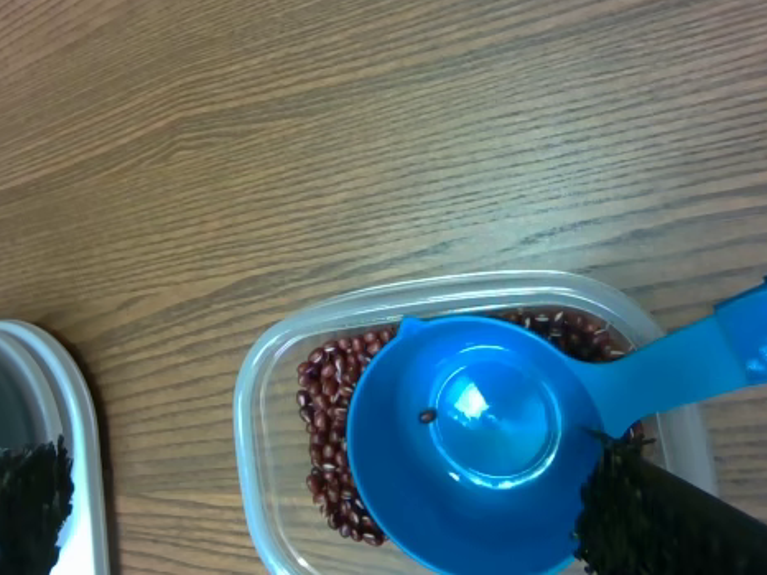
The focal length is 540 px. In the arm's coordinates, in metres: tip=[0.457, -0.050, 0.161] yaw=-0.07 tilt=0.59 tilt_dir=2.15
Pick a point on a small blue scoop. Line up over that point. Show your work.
Small blue scoop: pixel (471, 476)
Where the gripper would land: (447, 377)
Gap right in the image ≈ 0.009 m
Gap up in the image ≈ -0.036 m
Image right, in the arm's axes = (cos(yaw), sin(yaw)) = (cos(-0.07), sin(-0.07)) = (0.998, -0.070)
Image up, in the arm's axes = (-sin(yaw), cos(yaw)) = (0.070, 0.998)
Move = gap right × image right + gap up × image up = 0.009 × (0.998, -0.070) + (-0.036) × (0.070, 0.998) = (0.006, -0.037) m
New position = tip + move = (0.457, -0.050) + (0.006, -0.037) = (0.463, -0.087) m
Distance to move = √(0.006² + (-0.037)²) = 0.037 m
Lined up before the move (within 0.02 m)? 0.037 ≥ 0.02, so no
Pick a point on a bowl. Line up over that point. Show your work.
Bowl: pixel (265, 483)
Where the gripper would land: (447, 377)
Gap right in the image ≈ -0.069 m
Gap up in the image ≈ -0.044 m
Image right, in the arm's axes = (cos(yaw), sin(yaw)) = (cos(-0.07), sin(-0.07)) = (0.998, -0.070)
Image up, in the arm's axes = (-sin(yaw), cos(yaw)) = (0.070, 0.998)
Move = gap right × image right + gap up × image up = -0.069 × (0.998, -0.070) + (-0.044) × (0.070, 0.998) = (-0.072, -0.039) m
New position = tip + move = (0.457, -0.050) + (-0.072, -0.039) = (0.385, -0.089) m
Distance to move = √((-0.072)² + (-0.039)²) = 0.082 m
Lined up before the move (within 0.02 m)? 0.082 ≥ 0.02, so no
